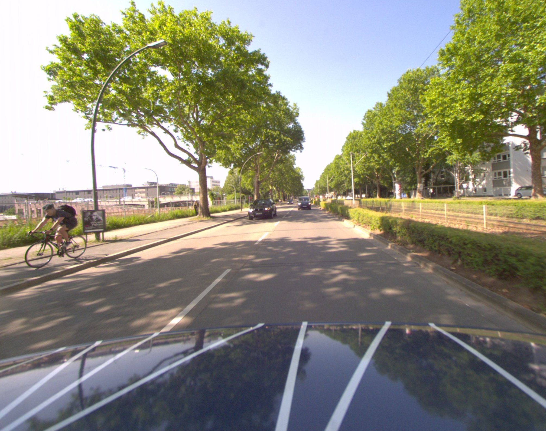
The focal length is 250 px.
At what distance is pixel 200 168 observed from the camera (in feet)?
73.1

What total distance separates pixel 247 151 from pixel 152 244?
3586 cm

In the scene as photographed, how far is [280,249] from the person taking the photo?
27.1 feet

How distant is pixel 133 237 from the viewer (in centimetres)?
1334

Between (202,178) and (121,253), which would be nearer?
(121,253)

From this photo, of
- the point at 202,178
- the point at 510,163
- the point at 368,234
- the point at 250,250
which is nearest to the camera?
the point at 250,250

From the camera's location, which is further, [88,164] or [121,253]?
[88,164]

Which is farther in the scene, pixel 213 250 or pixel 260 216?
pixel 260 216

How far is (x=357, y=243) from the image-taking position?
28.2 ft

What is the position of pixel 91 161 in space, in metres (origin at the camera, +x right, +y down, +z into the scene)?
(-7.41, -2.31, 11.24)

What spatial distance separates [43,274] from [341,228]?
36.1 ft

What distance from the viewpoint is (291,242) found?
939 cm

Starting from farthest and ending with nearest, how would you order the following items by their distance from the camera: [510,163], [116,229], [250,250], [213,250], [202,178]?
[510,163] → [202,178] → [116,229] → [213,250] → [250,250]

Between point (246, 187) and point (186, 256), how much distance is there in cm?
7343

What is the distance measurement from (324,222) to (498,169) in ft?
133

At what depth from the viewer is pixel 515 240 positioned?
6855 mm

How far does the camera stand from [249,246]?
9.33 meters

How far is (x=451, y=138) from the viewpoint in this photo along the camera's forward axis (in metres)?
21.7

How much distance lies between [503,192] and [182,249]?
161 ft

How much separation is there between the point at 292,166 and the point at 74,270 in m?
63.1

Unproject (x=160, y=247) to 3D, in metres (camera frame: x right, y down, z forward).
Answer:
(-4.58, 1.29, 11.12)

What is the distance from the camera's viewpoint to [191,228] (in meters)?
16.6

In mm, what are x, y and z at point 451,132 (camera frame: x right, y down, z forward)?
(18407, -8502, 22682)
